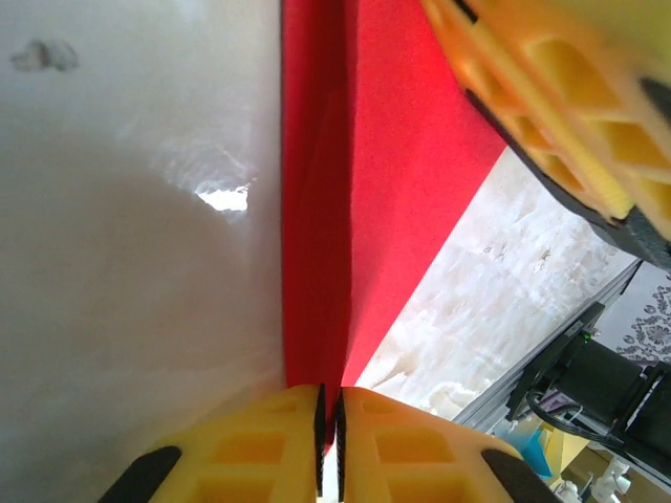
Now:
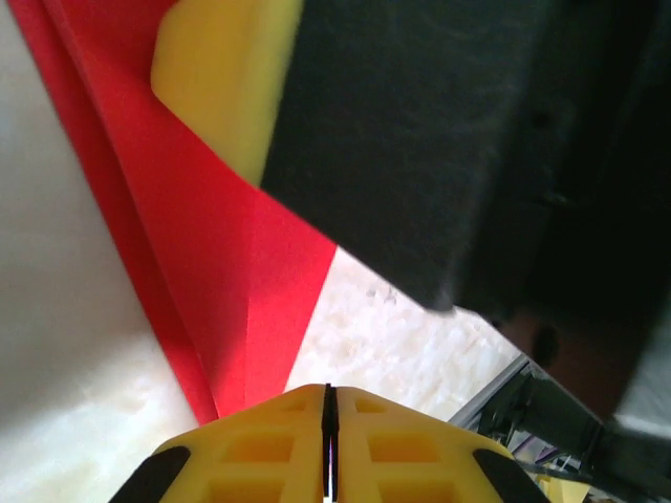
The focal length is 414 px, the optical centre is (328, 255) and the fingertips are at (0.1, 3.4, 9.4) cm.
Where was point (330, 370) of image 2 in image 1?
[433, 328]
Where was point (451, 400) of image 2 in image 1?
[508, 360]
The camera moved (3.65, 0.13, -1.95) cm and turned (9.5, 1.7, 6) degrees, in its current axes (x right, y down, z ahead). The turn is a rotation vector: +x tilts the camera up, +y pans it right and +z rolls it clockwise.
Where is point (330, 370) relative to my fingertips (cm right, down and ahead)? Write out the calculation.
In image 1: (433, 328)
Lens distortion: small
With the camera's turn undone = (433, 328) rotated by (-9.5, -1.7, -6) degrees = (435, 389)
Shift in x = 435 − 330 = 105 px
Pixels from centre = 435 − 328 = 107 px
Depth = (focal length × move right − pixels from centre × move ahead) ÷ shift = (414 × 3.65 − 107 × (-1.95)) ÷ 105 = (1511.1 − (-208.65)) ÷ 105 = 1719.75 ÷ 105 = 16.4 cm
Right of the camera = (x − centre x) × depth ÷ focal length = (330 − 328) × 16.4 ÷ 414 = 0.1 cm
Down from the camera = (y − centre y) × depth ÷ focal length = (370 − 255) × 16.4 ÷ 414 = 4.6 cm
Offset = (right, down, depth) − fingertips = (0.1, 4.6, 16.4) − (0.1, 3.4, 9.4) = (0.0, 1.2, 7.0) cm
Would closing now pinch that exact spot? no
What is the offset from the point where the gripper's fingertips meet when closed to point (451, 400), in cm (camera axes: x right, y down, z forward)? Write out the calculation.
In image 1: (508, 360)
Lens distortion: small
With the camera's turn undone = (508, 360) rotated by (-9.5, -1.7, -6) degrees = (517, 415)
Shift in x = 517 − 451 = 66 px
Pixels from centre = 517 − 328 = 189 px
Depth = (focal length × move right − pixels from centre × move ahead) ÷ shift = (414 × 3.65 − 189 × (-1.95)) ÷ 66 = (1511.1 − (-368.55)) ÷ 66 = 1879.65 ÷ 66 = 28.5 cm
Right of the camera = (x − centre x) × depth ÷ focal length = (451 − 328) × 28.5 ÷ 414 = 8.5 cm
Down from the camera = (y − centre y) × depth ÷ focal length = (400 − 255) × 28.5 ÷ 414 = 10.0 cm
Offset = (right, down, depth) − fingertips = (8.5, 10.0, 28.5) − (0.1, 3.4, 9.4) = (8.4, 6.6, 19.1) cm
Would closing now pinch that exact spot? no
